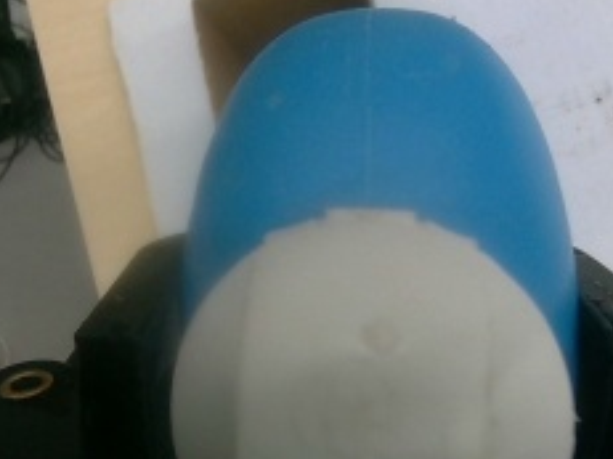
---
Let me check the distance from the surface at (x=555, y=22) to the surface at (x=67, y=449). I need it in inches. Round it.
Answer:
19 inches.
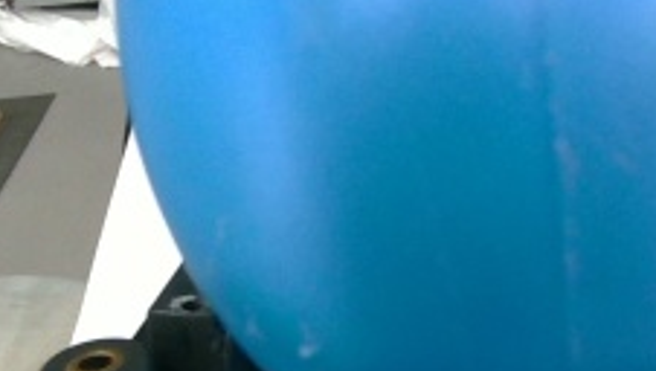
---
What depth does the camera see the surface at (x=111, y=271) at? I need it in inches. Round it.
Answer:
10 inches.
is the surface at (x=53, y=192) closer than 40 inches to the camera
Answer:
No.
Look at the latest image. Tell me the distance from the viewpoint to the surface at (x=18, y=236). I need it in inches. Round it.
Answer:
51 inches.
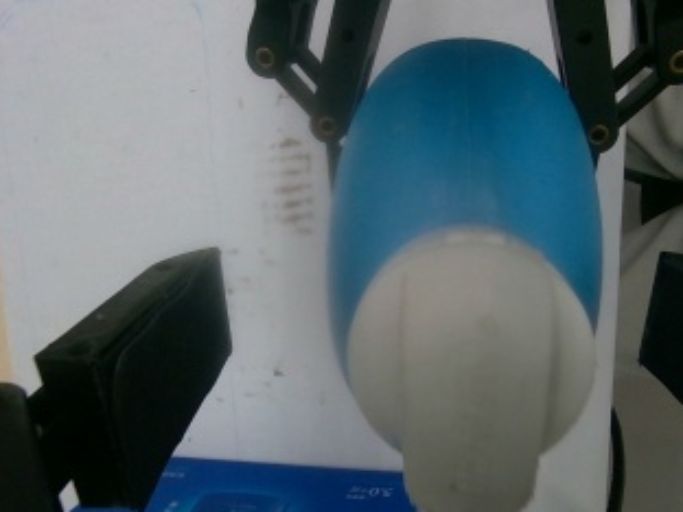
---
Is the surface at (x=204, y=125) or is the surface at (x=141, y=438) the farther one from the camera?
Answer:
The surface at (x=204, y=125).
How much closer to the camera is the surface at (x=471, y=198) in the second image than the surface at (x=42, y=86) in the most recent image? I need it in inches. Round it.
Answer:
14 inches.
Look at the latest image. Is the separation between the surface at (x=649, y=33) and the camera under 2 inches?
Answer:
No.
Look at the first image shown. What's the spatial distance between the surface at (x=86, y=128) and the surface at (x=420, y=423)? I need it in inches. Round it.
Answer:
21 inches.
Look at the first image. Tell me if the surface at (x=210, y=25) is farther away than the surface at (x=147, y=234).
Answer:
No.
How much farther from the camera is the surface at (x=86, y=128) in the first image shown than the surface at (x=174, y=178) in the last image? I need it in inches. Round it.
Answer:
6 inches.
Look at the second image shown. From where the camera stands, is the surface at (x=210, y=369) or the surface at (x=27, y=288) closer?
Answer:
The surface at (x=210, y=369).
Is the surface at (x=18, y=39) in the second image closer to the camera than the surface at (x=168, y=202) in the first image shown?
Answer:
No.
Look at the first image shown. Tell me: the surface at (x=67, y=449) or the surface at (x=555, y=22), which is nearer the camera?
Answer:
The surface at (x=67, y=449).
